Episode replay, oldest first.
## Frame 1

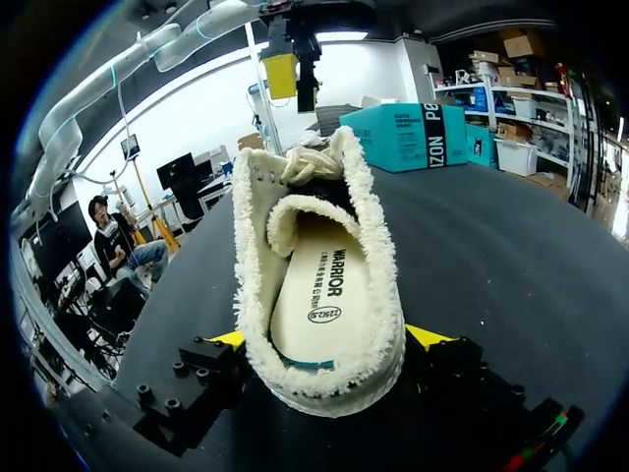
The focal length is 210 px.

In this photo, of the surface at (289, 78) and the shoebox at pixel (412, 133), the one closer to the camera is the surface at (289, 78).
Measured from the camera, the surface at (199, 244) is 11.2 in away.
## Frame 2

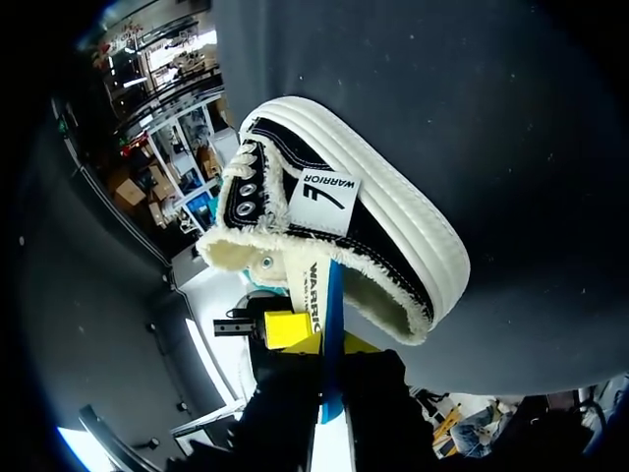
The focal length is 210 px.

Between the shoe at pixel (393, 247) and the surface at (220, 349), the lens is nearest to the shoe at pixel (393, 247).
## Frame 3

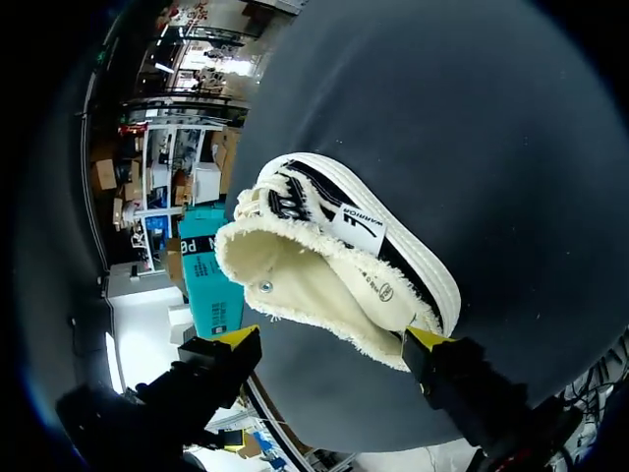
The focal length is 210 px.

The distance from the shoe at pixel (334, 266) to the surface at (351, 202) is 2.2 in.
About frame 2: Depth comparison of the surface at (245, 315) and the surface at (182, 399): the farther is the surface at (182, 399).
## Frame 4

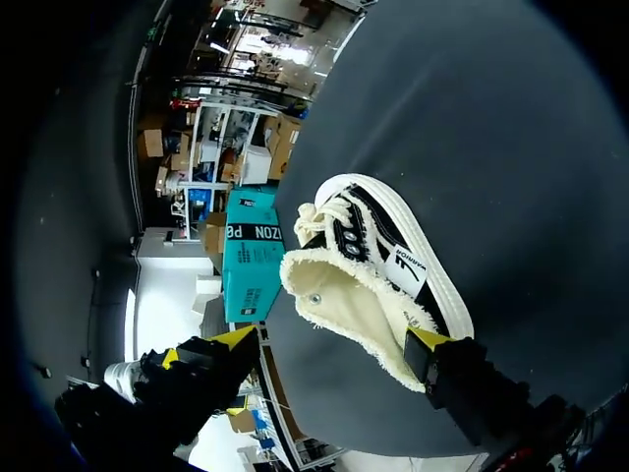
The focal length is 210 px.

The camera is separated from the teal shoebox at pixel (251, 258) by 18.1 in.
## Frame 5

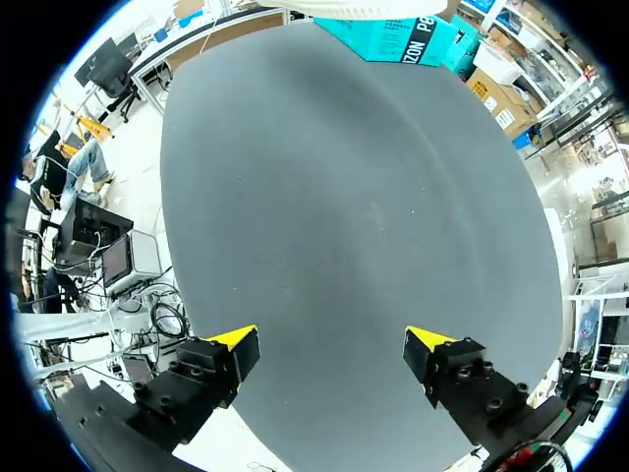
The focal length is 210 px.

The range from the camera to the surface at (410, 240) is 9.3 in.
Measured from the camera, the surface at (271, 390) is 7.8 in away.
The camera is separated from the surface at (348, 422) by 7.8 in.
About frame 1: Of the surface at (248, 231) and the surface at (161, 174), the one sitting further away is the surface at (161, 174).
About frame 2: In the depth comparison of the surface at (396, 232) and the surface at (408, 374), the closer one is the surface at (396, 232).
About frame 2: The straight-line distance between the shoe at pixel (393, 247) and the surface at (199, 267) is 163.7 in.
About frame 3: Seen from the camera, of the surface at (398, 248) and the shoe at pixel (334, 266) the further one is the shoe at pixel (334, 266).
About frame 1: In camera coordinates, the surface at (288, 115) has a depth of 106.6 in.
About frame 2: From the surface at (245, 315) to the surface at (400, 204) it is 6.8 in.
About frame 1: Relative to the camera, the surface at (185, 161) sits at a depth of 83.9 in.
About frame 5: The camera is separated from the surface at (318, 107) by 10.2 in.
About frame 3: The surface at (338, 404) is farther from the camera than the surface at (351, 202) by 4.1 in.
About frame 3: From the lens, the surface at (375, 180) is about 6.8 in away.
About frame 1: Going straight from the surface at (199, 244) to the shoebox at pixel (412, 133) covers 17.5 in.
